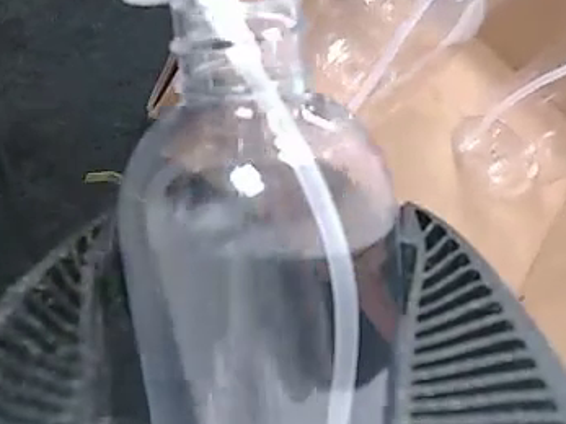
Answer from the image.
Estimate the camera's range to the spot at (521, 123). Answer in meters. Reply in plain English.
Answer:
The spot at (521, 123) lies at roughly 0.330 meters from the camera.
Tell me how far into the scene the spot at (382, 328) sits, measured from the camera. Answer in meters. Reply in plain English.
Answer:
The camera sees the spot at (382, 328) at a depth of 0.117 meters.
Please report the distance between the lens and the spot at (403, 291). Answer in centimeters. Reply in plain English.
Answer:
In this image, the depth of the spot at (403, 291) is roughly 11.7 centimeters.
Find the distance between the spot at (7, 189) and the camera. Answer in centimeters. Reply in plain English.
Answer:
The distance between the lens and the spot at (7, 189) is 22.3 centimeters.
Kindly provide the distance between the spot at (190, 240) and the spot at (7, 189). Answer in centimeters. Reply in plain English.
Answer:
distance from the spot at (190, 240) to the spot at (7, 189) is roughly 13.4 centimeters
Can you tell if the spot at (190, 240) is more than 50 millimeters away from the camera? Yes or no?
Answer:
yes
